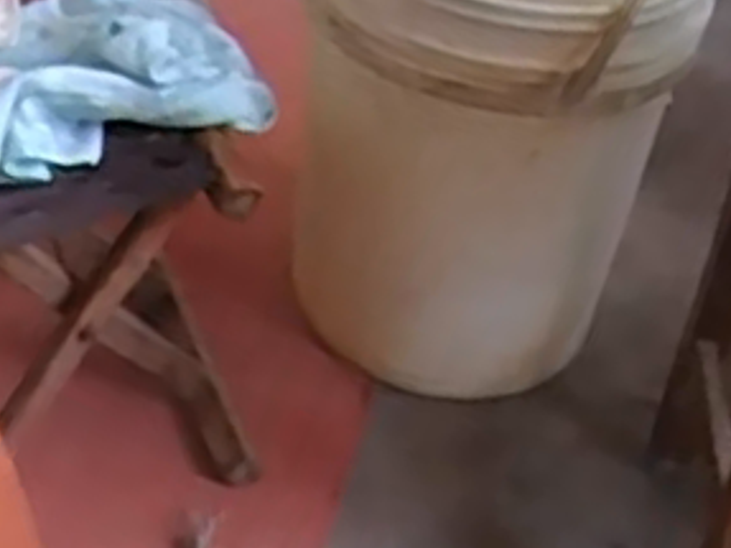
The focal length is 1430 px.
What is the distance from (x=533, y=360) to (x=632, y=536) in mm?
174

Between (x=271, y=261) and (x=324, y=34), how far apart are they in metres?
0.269

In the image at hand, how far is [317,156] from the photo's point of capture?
3.640ft

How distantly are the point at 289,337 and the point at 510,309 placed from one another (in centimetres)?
20.4

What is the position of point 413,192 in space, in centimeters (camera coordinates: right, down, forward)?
(3.6, -6.0, 105.3)

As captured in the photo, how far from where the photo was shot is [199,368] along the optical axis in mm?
1122

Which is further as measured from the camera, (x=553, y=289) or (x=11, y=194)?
(x=553, y=289)

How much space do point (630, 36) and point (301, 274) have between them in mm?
356

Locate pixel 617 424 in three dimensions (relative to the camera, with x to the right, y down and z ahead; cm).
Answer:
(20.9, 12.4, 119.2)

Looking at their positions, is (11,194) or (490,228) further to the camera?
(490,228)

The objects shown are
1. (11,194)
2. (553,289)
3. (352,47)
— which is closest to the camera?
(11,194)

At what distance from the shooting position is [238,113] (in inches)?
38.77

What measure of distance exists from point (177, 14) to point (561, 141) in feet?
0.951

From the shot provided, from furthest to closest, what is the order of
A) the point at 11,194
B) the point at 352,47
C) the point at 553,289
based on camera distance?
the point at 553,289 → the point at 352,47 → the point at 11,194

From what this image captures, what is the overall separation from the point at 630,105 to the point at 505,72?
10.5 centimetres

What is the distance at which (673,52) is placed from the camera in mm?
1017

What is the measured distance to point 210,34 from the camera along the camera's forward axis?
3.263 ft

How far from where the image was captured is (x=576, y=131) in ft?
3.338

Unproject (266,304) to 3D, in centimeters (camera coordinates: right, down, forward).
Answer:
(-8.5, 2.6, 123.2)

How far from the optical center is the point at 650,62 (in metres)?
0.999

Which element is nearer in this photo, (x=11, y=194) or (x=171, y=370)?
(x=11, y=194)

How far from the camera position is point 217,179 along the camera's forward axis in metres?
0.933

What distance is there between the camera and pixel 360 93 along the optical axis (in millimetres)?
1030
